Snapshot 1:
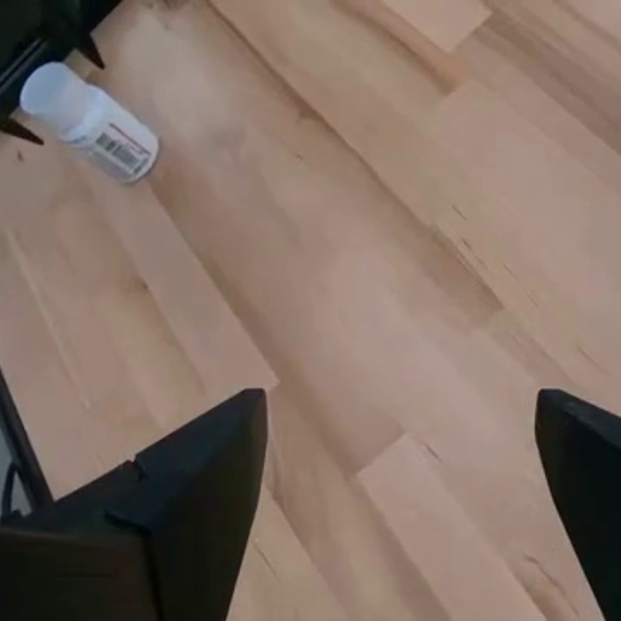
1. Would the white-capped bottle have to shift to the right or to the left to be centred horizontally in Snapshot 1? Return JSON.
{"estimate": "right"}
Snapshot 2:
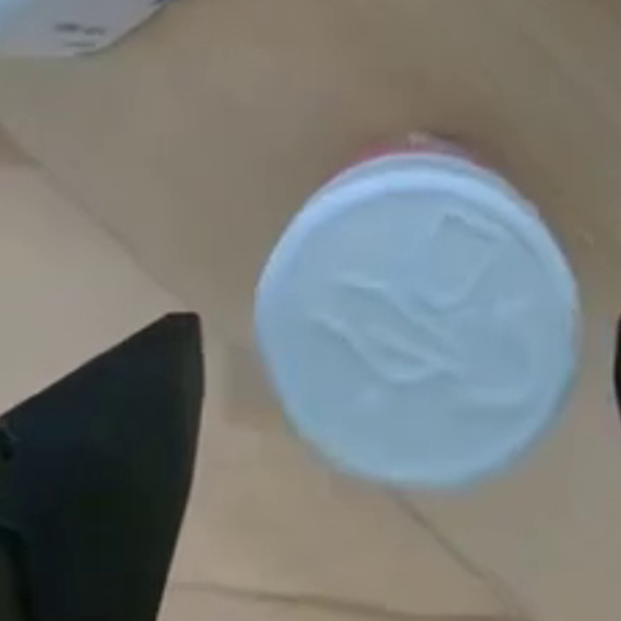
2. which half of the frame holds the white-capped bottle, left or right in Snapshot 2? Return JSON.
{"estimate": "right"}
